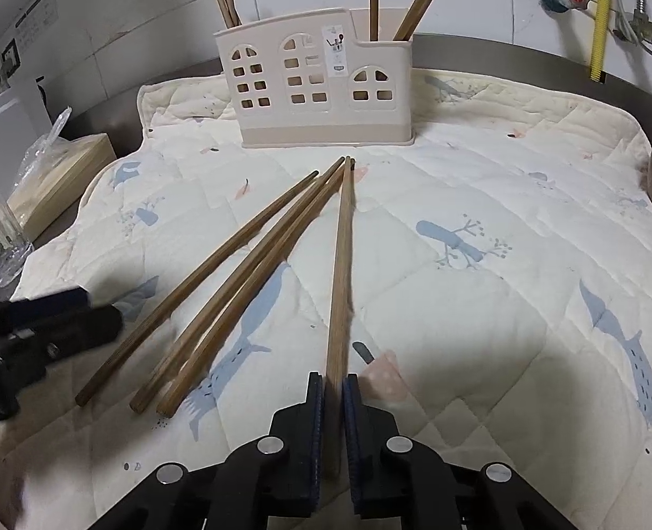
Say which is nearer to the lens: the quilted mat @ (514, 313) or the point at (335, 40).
The quilted mat @ (514, 313)
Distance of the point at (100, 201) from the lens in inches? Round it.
12 inches
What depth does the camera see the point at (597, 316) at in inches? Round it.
5 inches
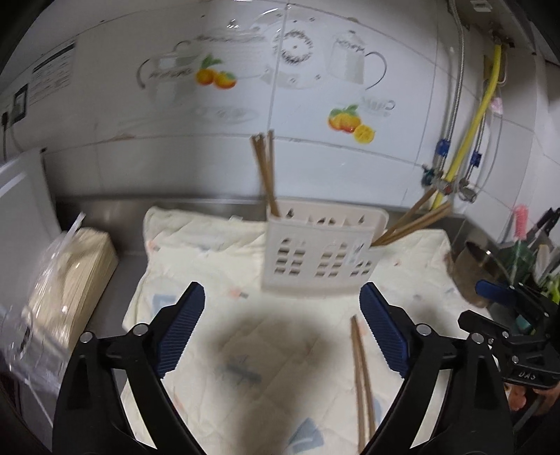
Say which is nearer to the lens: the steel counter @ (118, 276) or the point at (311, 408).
The point at (311, 408)
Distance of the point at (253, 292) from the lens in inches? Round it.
13 inches
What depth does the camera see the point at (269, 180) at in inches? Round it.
11 inches
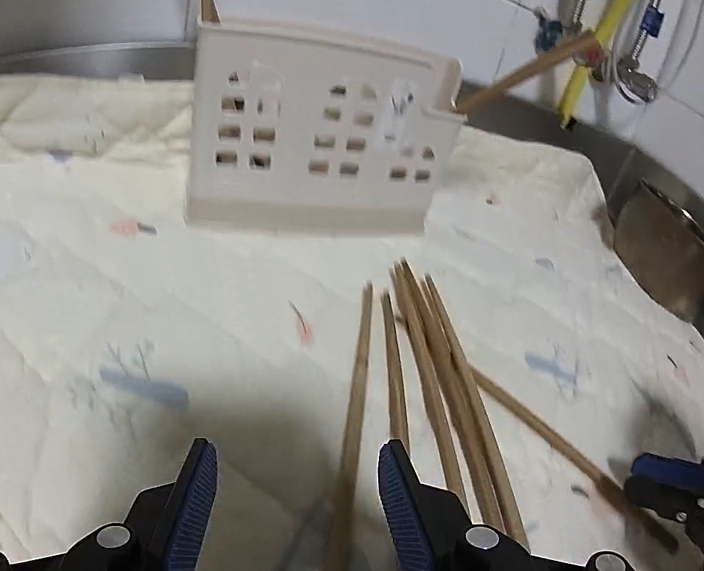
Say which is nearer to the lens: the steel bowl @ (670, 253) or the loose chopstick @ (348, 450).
The loose chopstick
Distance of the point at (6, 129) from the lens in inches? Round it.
10 inches
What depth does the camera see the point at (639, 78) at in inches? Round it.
17 inches
